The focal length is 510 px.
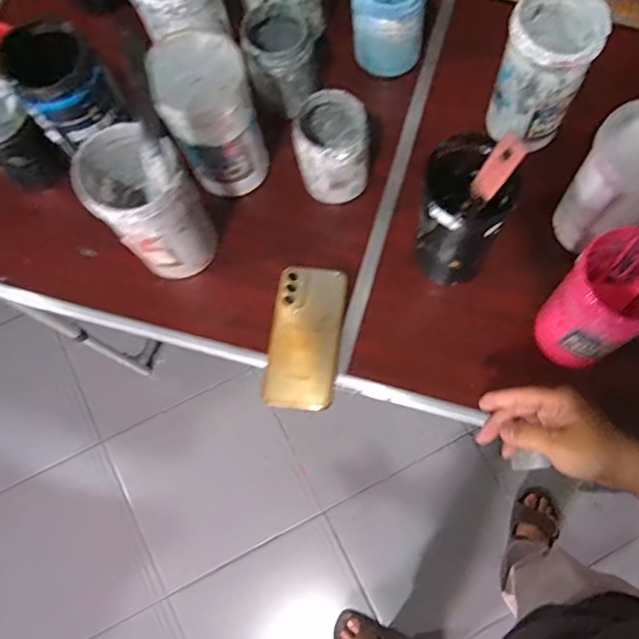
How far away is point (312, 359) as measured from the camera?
586 mm

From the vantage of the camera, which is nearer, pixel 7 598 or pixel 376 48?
pixel 376 48

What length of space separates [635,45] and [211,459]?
120.8 centimetres

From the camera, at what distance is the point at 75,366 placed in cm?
130.9

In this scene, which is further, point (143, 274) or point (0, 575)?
point (0, 575)

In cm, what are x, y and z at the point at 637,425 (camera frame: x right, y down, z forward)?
(44.9, 15.0, 66.7)

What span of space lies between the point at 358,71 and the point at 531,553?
1.01 m

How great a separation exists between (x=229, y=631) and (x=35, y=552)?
1.672 feet

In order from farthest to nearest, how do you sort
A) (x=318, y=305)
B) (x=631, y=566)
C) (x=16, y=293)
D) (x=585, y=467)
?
(x=631, y=566), (x=16, y=293), (x=318, y=305), (x=585, y=467)

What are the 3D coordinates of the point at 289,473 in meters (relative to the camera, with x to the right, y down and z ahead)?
(-0.080, 0.429, 1.397)

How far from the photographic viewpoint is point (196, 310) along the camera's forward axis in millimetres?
638

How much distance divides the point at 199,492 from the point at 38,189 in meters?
0.86

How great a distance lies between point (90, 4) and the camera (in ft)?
2.62

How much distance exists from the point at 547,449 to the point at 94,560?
51.42 inches

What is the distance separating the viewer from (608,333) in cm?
44.5

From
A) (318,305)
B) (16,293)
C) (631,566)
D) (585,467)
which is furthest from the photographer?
(631,566)

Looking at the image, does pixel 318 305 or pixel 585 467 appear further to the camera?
pixel 318 305

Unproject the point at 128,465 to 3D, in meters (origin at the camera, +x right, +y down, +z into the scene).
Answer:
(-0.448, 0.354, 1.245)

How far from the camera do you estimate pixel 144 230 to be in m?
0.56

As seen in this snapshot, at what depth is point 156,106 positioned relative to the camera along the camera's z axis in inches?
21.66

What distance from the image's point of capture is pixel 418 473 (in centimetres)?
116.0

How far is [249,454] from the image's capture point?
4.543ft

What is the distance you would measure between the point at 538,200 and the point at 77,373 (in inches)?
43.63
